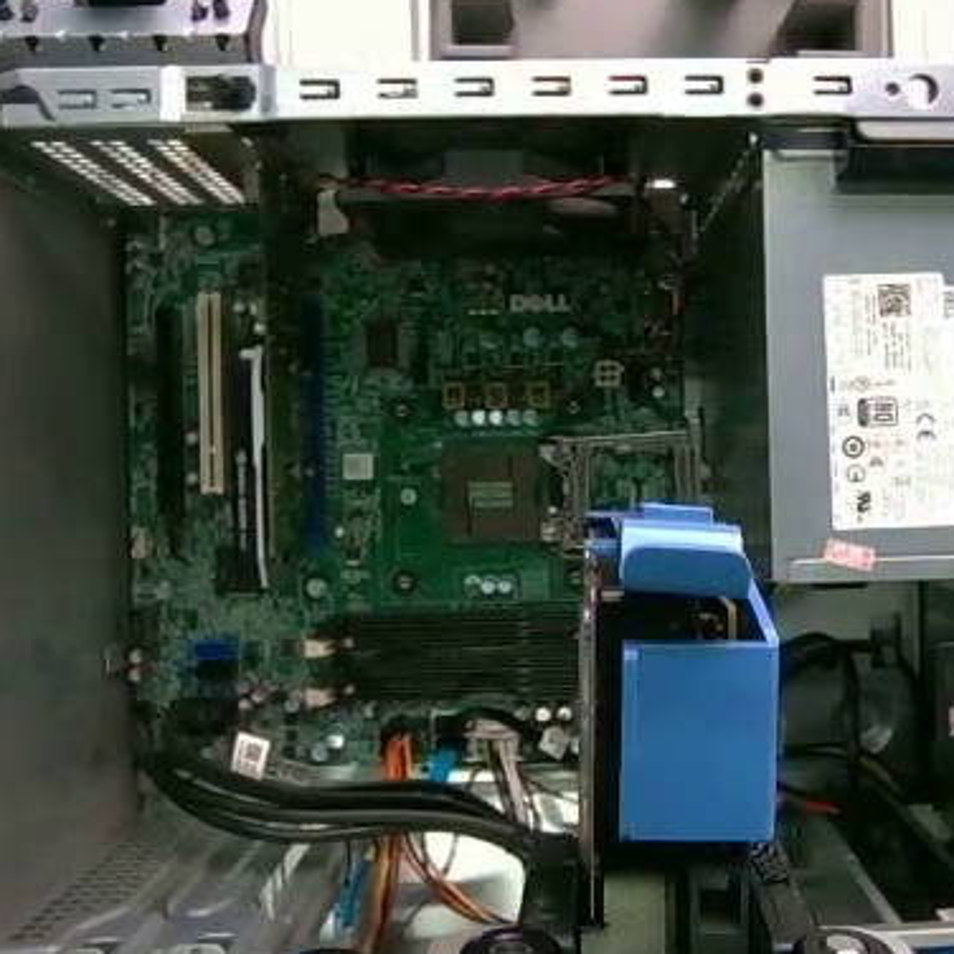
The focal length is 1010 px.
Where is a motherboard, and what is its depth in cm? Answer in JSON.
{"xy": [381, 437], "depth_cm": 44.0}
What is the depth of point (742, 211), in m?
0.343
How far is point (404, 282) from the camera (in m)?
0.440
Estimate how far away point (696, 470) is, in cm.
42.2
